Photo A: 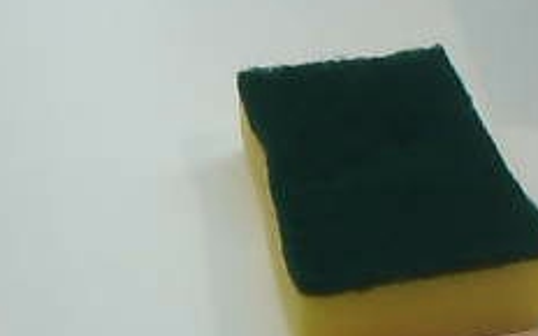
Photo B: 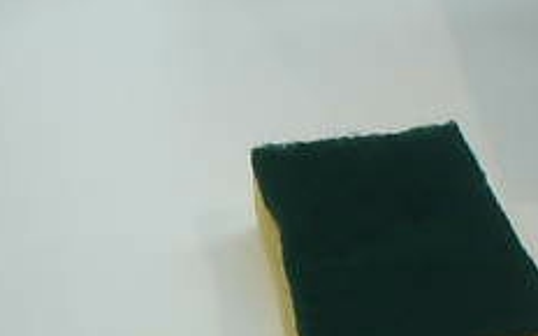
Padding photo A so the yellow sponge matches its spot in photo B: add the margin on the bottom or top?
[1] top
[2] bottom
1

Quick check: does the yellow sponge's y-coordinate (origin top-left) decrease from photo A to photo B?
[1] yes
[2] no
2

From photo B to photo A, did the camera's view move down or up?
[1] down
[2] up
1

